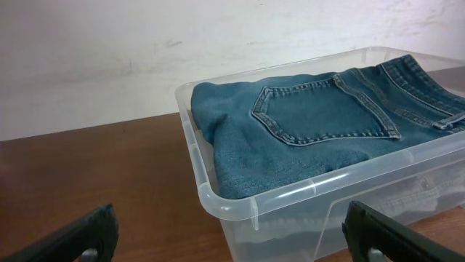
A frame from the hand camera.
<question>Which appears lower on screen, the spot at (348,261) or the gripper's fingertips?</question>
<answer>the spot at (348,261)</answer>
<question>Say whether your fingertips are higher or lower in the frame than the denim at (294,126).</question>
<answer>lower</answer>
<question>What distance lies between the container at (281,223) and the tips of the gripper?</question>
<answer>roughly 101 mm</answer>
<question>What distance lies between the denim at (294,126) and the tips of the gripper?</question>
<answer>roughly 204 mm</answer>
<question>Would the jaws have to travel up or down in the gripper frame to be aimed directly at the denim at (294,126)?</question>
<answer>down</answer>
